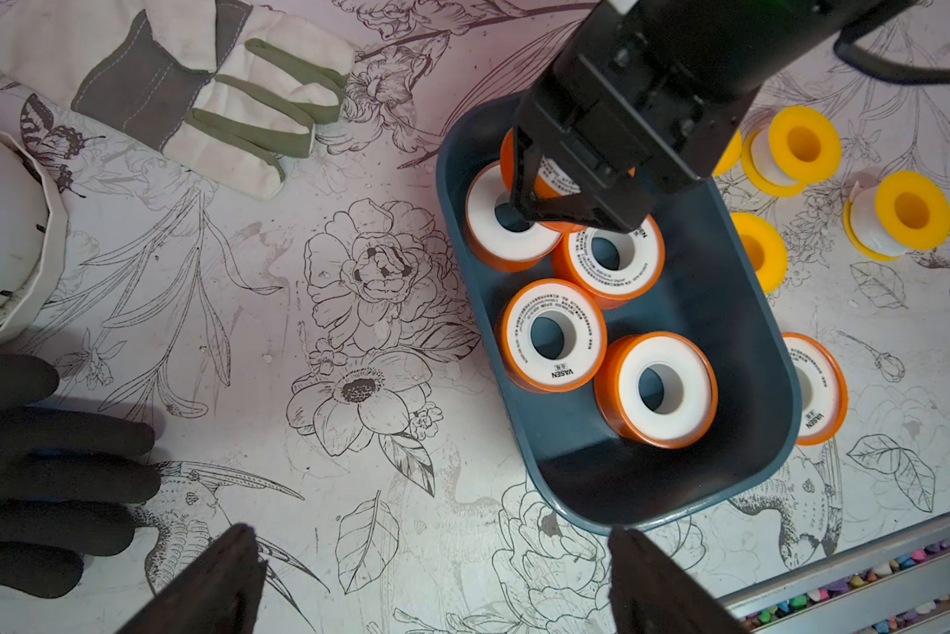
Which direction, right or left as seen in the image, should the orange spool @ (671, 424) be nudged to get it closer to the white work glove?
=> left
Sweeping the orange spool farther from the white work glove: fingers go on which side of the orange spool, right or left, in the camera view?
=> left
